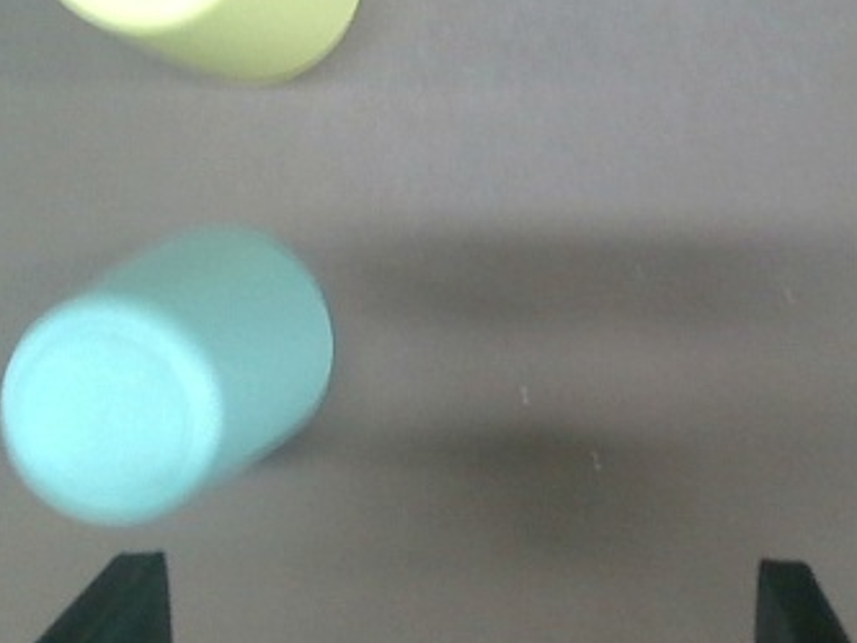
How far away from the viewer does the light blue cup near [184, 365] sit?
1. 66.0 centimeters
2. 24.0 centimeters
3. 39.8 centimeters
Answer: 2
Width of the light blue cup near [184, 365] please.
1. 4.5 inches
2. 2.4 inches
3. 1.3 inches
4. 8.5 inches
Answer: 2
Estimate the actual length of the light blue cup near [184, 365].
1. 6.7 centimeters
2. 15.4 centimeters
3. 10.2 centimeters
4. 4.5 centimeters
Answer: 3
